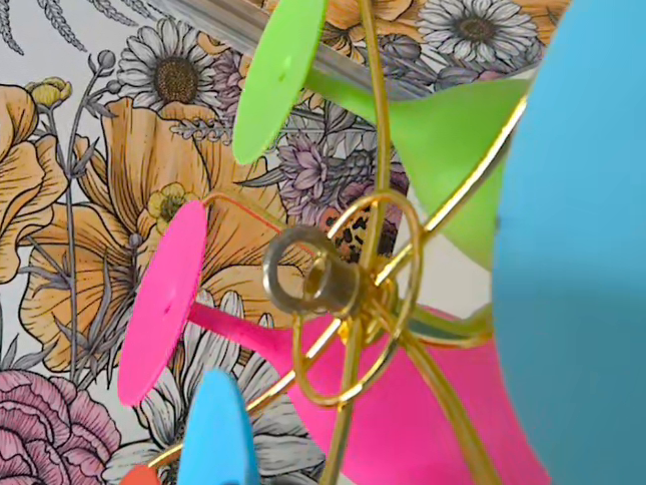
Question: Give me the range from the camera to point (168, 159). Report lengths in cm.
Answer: 74.9

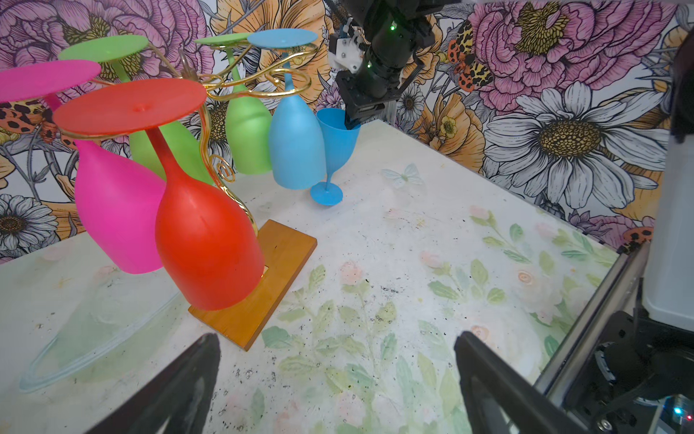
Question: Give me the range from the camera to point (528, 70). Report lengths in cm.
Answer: 54.5

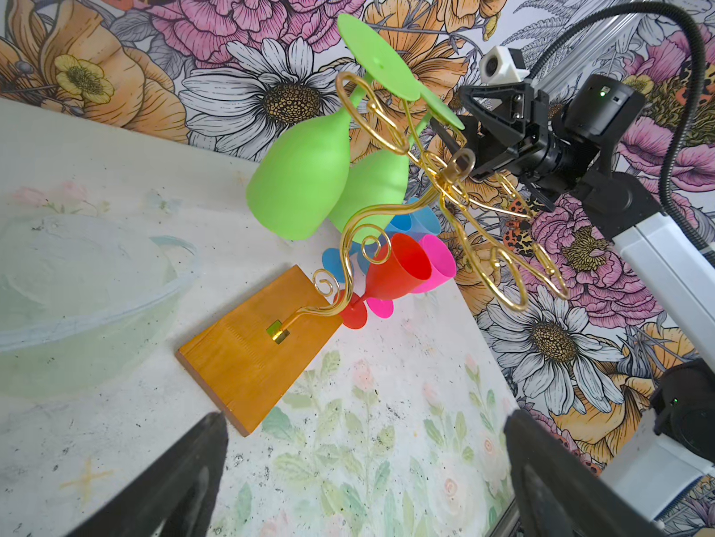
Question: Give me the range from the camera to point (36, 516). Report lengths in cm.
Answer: 25.0

